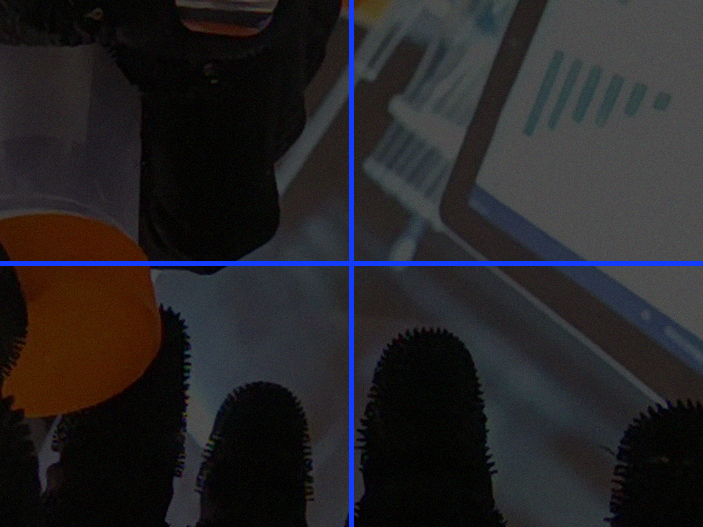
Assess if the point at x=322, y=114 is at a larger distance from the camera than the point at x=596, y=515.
Yes
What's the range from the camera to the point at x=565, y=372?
75.3 cm
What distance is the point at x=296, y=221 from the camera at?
103.6 cm
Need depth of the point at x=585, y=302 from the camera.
76.3 cm
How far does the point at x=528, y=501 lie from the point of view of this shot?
73.2 cm
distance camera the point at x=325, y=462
89.0 cm
